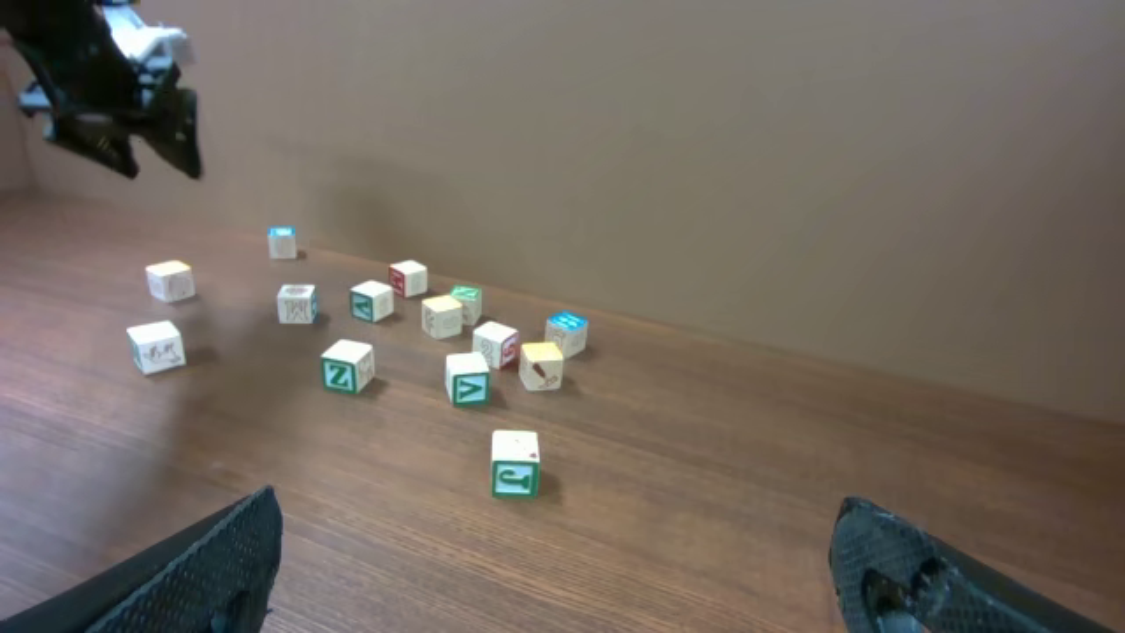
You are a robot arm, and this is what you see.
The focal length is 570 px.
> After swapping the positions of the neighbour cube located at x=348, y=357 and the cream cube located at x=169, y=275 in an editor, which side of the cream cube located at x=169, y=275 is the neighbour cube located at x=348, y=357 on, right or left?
left
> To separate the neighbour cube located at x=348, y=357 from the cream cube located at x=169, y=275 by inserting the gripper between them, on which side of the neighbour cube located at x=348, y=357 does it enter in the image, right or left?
left
